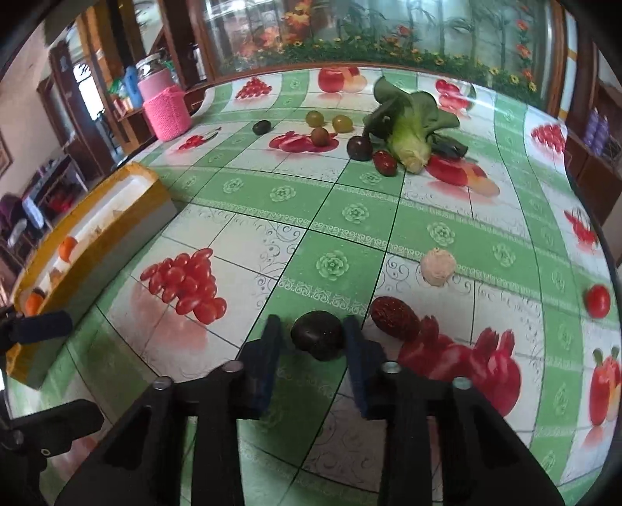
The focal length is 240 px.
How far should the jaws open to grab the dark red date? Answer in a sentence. A gripper closing on the dark red date needs an opening of about 19 mm.
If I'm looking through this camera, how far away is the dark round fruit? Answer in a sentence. In this image, the depth of the dark round fruit is roughly 108 mm.
